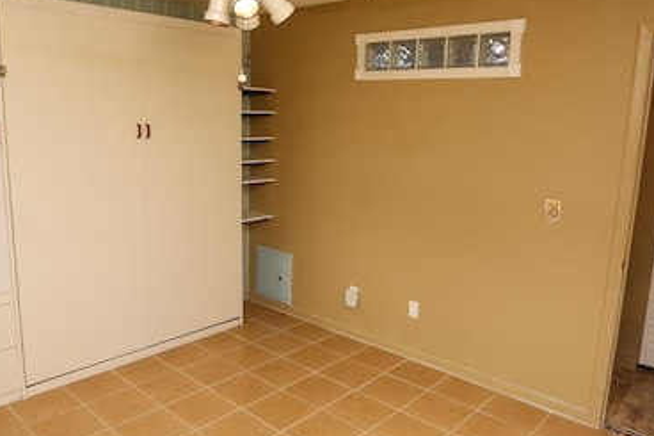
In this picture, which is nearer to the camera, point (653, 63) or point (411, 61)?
point (653, 63)

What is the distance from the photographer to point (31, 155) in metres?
2.77

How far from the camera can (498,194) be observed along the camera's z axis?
316cm

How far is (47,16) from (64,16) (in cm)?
9

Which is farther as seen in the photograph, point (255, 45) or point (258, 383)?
point (255, 45)

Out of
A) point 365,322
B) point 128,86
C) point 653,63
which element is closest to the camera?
point 653,63

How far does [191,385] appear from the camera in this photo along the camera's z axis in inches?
126

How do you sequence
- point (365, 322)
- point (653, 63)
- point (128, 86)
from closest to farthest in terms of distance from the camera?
1. point (653, 63)
2. point (128, 86)
3. point (365, 322)

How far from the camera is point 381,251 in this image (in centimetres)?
374

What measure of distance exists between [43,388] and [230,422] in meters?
1.13

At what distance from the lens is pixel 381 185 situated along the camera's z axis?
3.67m

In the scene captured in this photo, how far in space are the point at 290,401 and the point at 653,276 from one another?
2.50 m

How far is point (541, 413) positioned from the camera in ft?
10.2

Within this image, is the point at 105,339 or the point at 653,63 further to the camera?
the point at 105,339

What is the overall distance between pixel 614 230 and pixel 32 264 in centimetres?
303

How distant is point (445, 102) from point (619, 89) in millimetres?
927

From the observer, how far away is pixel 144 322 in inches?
136

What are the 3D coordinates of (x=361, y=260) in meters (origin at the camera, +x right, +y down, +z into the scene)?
(0.24, 0.30, 3.86)

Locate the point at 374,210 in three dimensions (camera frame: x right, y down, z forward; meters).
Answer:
(0.31, -0.05, 3.74)

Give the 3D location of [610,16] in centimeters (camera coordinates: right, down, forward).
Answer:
(136, -97, 270)

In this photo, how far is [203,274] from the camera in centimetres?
374

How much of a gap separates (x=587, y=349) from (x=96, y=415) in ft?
8.60

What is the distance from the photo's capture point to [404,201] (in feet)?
11.7
